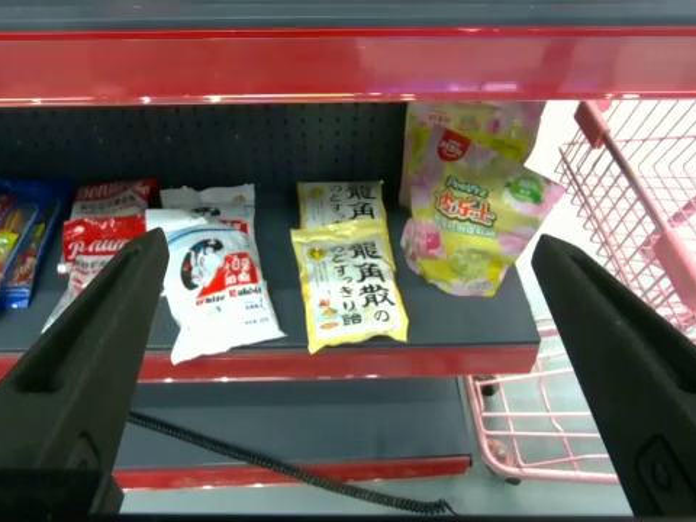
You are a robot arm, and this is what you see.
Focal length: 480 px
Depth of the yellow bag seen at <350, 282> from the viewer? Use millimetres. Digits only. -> 619
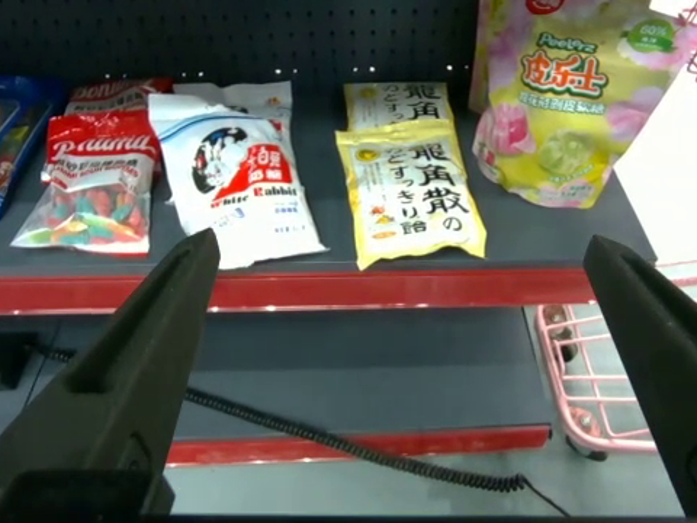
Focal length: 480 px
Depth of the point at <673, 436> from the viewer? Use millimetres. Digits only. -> 92
